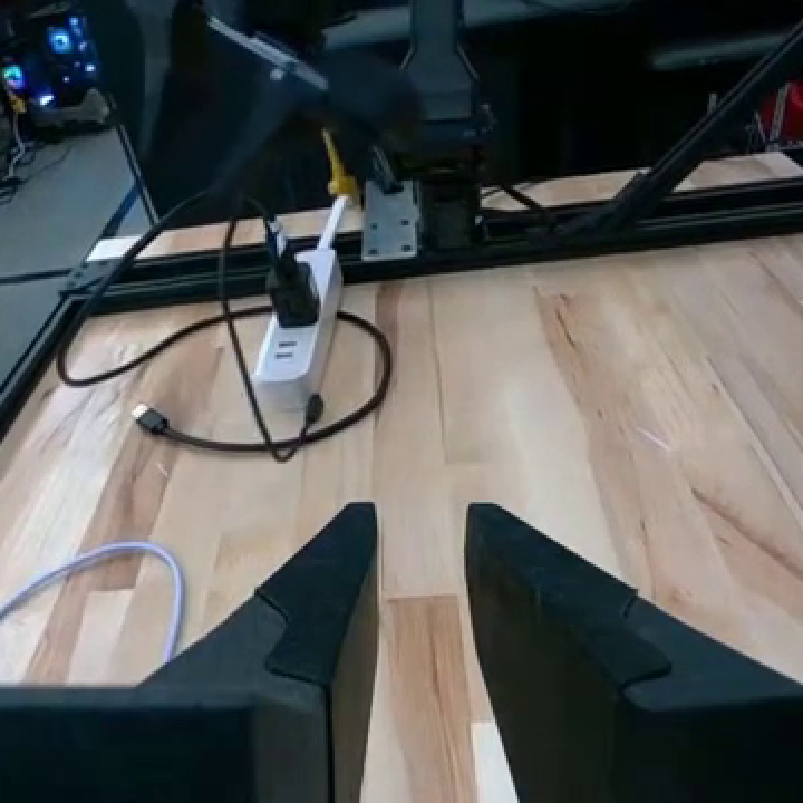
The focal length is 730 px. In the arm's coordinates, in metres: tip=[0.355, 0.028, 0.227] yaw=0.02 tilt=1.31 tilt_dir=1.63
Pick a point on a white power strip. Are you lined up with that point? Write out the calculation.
White power strip: pixel (295, 342)
Spot straight below the gripper: below the image
Error right in the image ≈ -0.084 m
Error up in the image ≈ 0.398 m
Image right, in the arm's axes = (cos(yaw), sin(yaw)) = (cos(0.02), sin(0.02)) = (1.000, 0.020)
Image up, in the arm's axes = (-sin(yaw), cos(yaw)) = (-0.020, 1.000)
Move = error right * image right + error up * image up = -0.084 * (1.000, 0.020) + 0.398 * (-0.020, 1.000) = (-0.092, 0.396) m
New position = tip + move = (0.355, 0.028) + (-0.092, 0.396) = (0.263, 0.424) m
Distance to move = sqrt((-0.092)^2 + 0.396^2) = 0.407 m
Lined up (within 0.02 m)? 0.407 >= 0.02, so no
